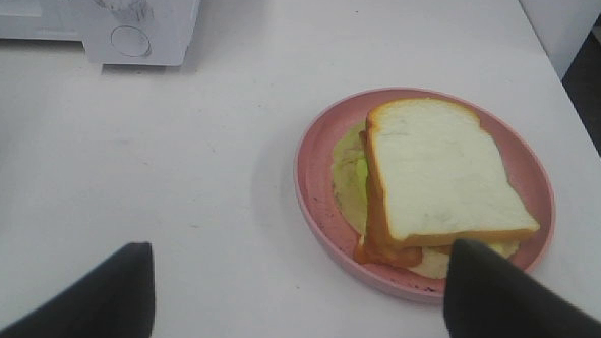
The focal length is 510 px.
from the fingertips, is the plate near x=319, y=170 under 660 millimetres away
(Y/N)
Y
